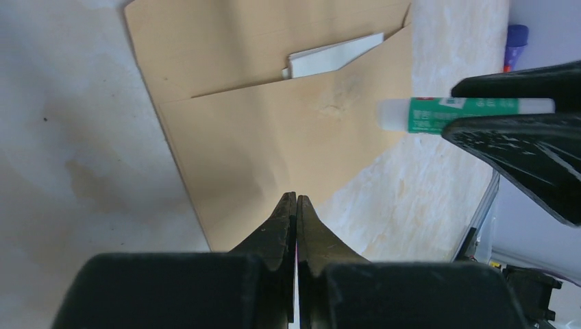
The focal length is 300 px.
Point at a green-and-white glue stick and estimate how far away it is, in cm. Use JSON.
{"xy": [418, 114], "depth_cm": 15.2}
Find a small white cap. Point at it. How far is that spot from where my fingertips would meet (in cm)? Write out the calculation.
Where the fingertips would meet: pixel (295, 203), depth ≈ 14.9 cm
Small white cap: pixel (392, 107), depth ≈ 16.0 cm
Ahead = object depth − fingertip depth = 16.0 − 14.9 = 1.1 cm
Right of the fingertips ≈ 5.2 cm
Down from the fingertips ≈ -5.0 cm
Total distance = √(ahead² + right² + down²) = √(1.1² + 5.2² + (-5.0)²) = 7.3 cm
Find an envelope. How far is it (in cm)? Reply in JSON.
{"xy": [273, 137], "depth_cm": 16.1}
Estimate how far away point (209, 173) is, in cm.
13.7
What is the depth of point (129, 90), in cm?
10.7
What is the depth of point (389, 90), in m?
0.238
